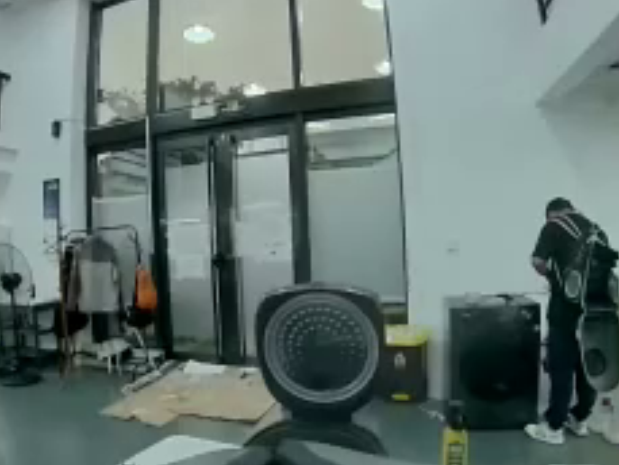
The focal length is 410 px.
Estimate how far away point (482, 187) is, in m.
3.06
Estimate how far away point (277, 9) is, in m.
3.81
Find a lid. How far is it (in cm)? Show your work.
Location: (320, 352)
Edge pixels: (258, 354), (382, 354)
Span in the image = 382 - 258 = 124 px
Actual span ≈ 25.2 cm
Depth = focal length × actual span / span in the image = 410 × 25.2 / 124 = 83.3 cm
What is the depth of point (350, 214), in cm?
367.7
